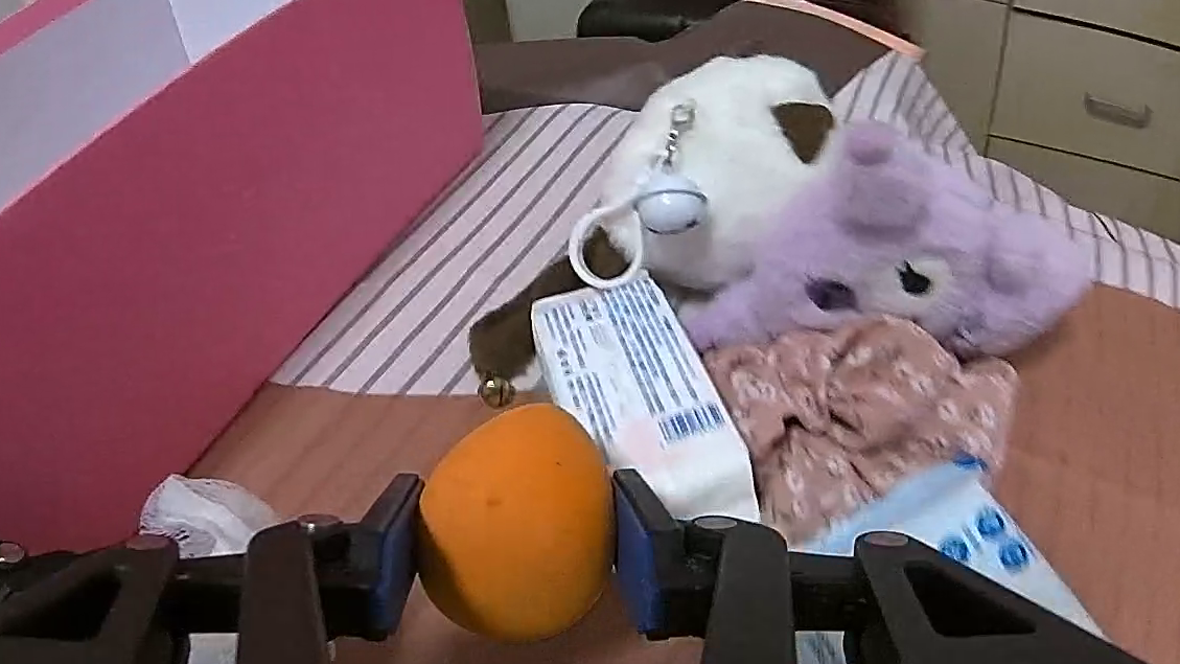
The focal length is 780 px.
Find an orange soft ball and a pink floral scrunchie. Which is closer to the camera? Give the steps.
Orange soft ball: pixel (516, 520), depth ≈ 12.0 cm
Pink floral scrunchie: pixel (859, 405), depth ≈ 18.0 cm
Depths: 12.0 < 18.0
Answer: orange soft ball
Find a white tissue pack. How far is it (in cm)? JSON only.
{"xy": [640, 384], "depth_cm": 20.0}
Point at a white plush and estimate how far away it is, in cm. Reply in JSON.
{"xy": [734, 164], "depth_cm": 21.4}
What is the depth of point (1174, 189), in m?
0.763
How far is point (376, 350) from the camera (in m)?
0.259
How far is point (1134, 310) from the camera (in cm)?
21.9
